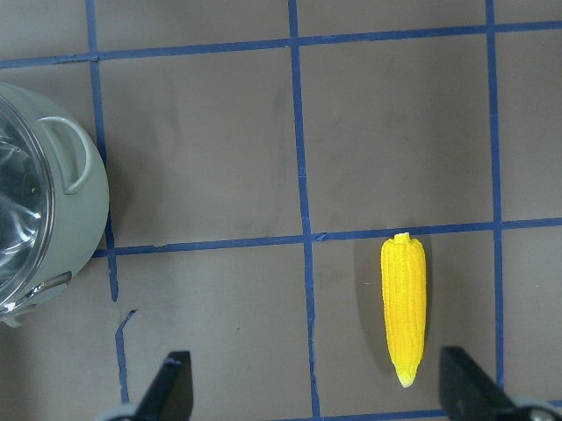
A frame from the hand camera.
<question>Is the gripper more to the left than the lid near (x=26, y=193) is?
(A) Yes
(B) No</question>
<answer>(B)</answer>
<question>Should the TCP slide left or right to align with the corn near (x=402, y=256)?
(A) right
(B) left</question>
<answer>(A)</answer>
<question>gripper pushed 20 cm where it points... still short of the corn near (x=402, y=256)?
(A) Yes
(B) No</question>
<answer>(A)</answer>
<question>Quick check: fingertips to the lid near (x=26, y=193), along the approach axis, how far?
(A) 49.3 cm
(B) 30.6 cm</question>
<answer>(B)</answer>
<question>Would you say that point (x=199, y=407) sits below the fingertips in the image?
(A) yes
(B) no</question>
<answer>(A)</answer>
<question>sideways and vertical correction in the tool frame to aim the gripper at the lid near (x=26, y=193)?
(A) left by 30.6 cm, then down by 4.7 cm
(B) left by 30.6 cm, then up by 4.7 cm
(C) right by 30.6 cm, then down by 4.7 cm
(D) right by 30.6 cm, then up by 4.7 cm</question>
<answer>(B)</answer>
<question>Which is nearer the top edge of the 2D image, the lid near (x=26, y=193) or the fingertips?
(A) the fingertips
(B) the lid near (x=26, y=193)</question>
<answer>(B)</answer>
